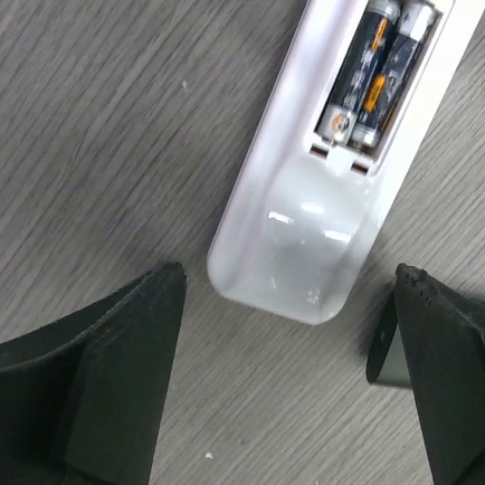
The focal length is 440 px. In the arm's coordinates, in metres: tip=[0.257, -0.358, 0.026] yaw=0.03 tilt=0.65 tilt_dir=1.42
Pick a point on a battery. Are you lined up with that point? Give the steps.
Battery: pixel (369, 46)
Spot straight below the gripper: (289, 272)
Gap right in the image ≈ 0.021 m
Gap up in the image ≈ 0.071 m
Image right, in the arm's axes = (cos(yaw), sin(yaw)) = (cos(0.03), sin(0.03)) = (1.000, 0.030)
Image up, in the arm's axes = (-sin(yaw), cos(yaw)) = (-0.030, 1.000)
Move = gap right · image right + gap up · image up = 0.021 · (1.000, 0.030) + 0.071 · (-0.030, 1.000) = (0.019, 0.072) m
Goal = tip + move = (0.257, -0.358) + (0.019, 0.072) = (0.276, -0.286) m
Distance to move = √(0.019² + 0.072²) = 0.074 m
Lined up (within 0.02 m)? 0.074 ≥ 0.02, so no
